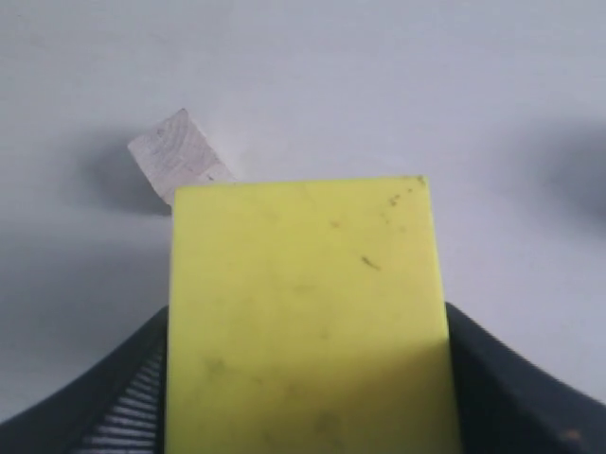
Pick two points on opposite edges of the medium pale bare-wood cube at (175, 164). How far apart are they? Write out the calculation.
Physical size ≈ 3.7 cm
Endpoints: (150, 181), (207, 144)
Size in the image = √((207 - 150)² + (181 - 144)²) = 68 px
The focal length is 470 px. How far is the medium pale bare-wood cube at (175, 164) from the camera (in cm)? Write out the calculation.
Distance from the camera = focal length × physical size / size in the image = 470 × 3.7 / 68 = 25.6 cm
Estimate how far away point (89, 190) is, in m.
0.30
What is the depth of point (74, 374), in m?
0.27
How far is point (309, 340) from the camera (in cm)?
9.5
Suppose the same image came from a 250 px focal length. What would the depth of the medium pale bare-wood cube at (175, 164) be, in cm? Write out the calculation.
Distance from the camera = focal length × physical size / size in the image = 250 × 3.7 / 68 = 13.6 cm
